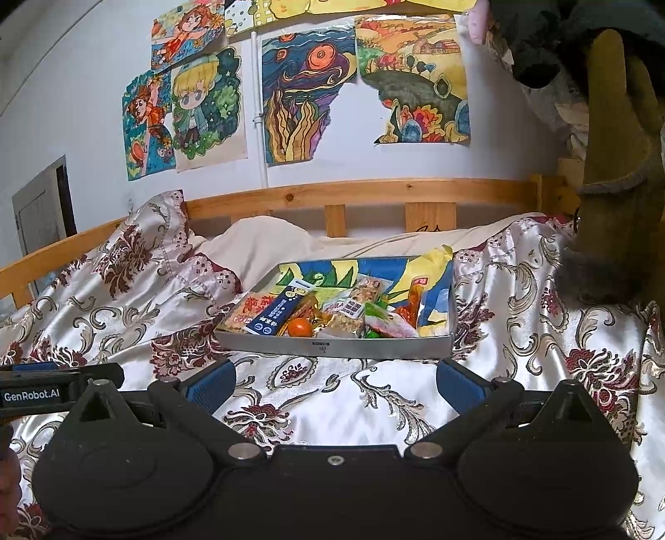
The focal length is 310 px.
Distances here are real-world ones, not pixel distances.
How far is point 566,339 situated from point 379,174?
577mm

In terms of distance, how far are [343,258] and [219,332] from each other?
0.939ft

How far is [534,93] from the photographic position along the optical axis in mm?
422

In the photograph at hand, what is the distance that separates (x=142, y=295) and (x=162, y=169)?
19.84 inches

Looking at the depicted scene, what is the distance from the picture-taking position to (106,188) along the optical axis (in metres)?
0.92

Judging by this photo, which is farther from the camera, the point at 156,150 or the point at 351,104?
the point at 156,150

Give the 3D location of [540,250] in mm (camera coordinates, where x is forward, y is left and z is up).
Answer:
(395, -309, 56)

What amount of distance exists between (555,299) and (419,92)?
0.57 m

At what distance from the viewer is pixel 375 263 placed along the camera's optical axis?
59.9 cm

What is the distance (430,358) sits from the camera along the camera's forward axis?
363mm

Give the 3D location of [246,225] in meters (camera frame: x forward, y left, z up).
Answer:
(0.715, 0.214, 0.149)

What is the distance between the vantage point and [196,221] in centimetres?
82.1

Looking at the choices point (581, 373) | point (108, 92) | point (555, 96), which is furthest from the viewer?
point (108, 92)

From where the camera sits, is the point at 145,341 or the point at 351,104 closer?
the point at 145,341

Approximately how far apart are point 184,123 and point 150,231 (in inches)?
15.77

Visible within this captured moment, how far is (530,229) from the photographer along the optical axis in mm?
454

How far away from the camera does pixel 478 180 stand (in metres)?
0.62

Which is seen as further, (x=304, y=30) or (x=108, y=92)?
(x=108, y=92)

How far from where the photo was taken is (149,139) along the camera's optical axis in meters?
0.81

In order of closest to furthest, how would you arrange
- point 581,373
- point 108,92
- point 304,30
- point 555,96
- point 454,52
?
point 581,373
point 555,96
point 454,52
point 304,30
point 108,92

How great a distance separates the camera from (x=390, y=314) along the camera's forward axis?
1.229ft

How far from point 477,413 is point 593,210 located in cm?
35.2

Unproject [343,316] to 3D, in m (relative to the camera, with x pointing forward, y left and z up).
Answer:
(0.408, -0.010, -0.038)
